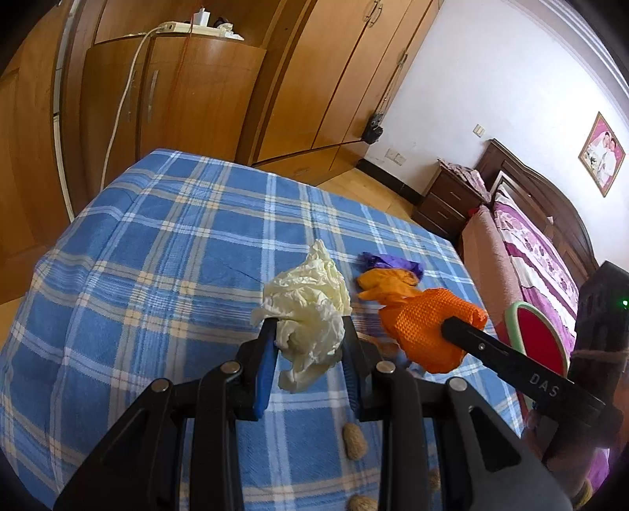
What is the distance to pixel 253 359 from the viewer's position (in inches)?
3.22

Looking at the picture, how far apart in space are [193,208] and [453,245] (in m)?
1.979

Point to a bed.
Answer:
(526, 251)

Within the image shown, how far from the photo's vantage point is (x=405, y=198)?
6.866 feet

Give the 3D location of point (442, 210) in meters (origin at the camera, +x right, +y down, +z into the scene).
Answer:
(1.025, -0.390, 1.662)

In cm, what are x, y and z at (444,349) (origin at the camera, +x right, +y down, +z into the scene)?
(10.5, 7.0, 16.0)

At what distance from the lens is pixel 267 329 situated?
9.8cm

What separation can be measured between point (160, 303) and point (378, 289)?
0.621 feet

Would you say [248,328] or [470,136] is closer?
[248,328]

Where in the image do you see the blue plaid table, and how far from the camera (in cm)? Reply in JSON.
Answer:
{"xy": [157, 255], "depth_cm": 17.8}

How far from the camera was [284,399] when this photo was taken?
0.143 meters

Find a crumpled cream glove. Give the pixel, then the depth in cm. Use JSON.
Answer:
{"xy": [307, 310], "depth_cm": 10.2}

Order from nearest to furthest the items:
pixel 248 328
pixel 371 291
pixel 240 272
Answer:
pixel 248 328, pixel 240 272, pixel 371 291

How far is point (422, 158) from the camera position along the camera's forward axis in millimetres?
1846

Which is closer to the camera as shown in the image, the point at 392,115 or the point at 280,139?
the point at 280,139

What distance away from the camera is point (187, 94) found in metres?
0.462

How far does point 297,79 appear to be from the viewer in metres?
0.633

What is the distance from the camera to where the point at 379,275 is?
0.754ft

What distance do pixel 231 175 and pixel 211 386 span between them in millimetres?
291

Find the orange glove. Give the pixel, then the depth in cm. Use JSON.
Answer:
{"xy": [428, 326], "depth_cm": 17.3}

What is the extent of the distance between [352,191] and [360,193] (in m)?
0.079
